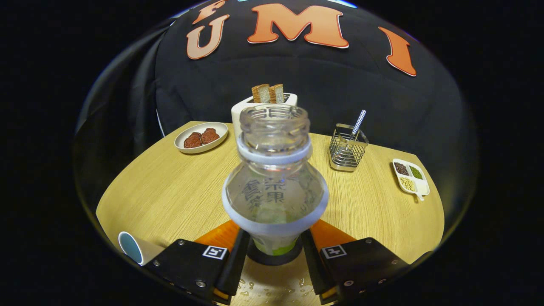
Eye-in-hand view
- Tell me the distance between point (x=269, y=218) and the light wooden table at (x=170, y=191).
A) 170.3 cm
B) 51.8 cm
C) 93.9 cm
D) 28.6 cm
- D)
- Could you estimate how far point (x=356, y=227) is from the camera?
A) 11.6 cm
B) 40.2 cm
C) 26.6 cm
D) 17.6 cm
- D)
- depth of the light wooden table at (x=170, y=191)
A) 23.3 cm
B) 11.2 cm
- A)
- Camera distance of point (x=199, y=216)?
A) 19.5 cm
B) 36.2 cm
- A)
